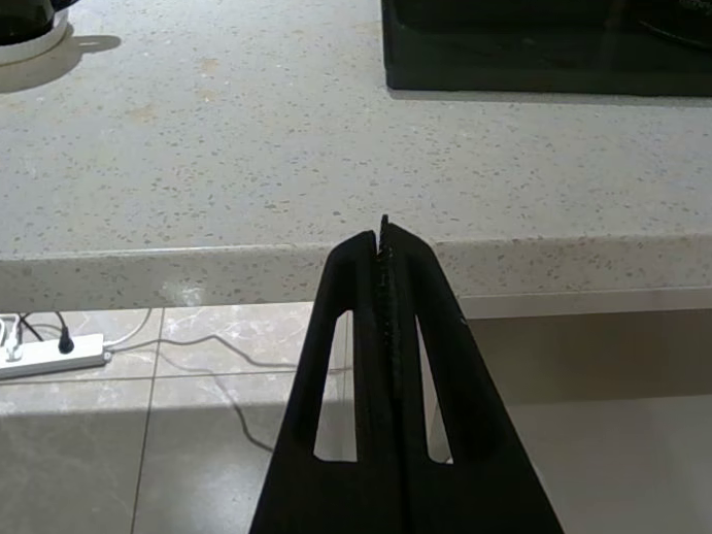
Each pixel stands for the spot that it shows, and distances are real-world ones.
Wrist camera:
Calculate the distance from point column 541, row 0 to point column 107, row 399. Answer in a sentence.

distance from point column 541, row 0 to point column 107, row 399 is roughly 108.4 centimeters

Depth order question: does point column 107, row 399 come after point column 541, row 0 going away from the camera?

Yep

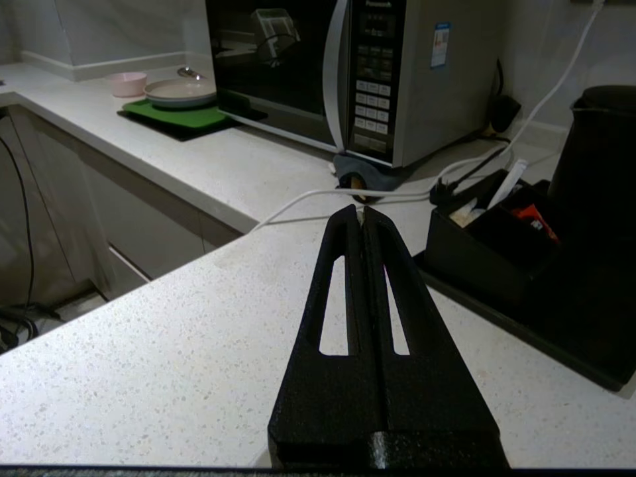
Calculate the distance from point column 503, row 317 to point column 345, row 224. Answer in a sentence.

distance from point column 503, row 317 to point column 345, row 224 is roughly 36.6 centimeters

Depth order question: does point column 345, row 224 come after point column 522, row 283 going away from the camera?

Nope

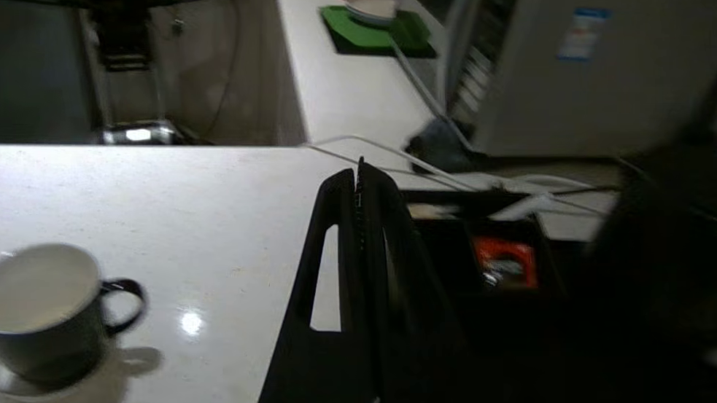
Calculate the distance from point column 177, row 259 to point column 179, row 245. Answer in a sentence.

distance from point column 177, row 259 to point column 179, row 245 is roughly 2.3 centimeters

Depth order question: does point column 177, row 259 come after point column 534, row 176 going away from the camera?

Nope

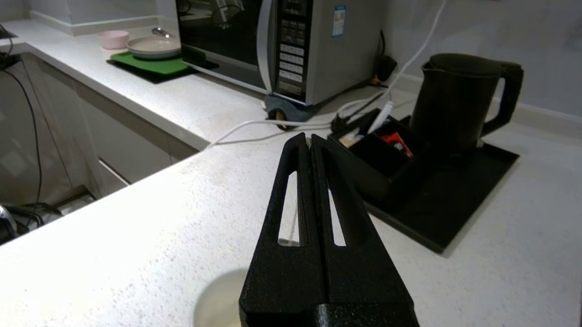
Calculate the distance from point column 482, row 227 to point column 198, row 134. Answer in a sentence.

distance from point column 482, row 227 to point column 198, row 134 is roughly 54.3 centimeters

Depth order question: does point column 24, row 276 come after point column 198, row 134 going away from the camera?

Nope

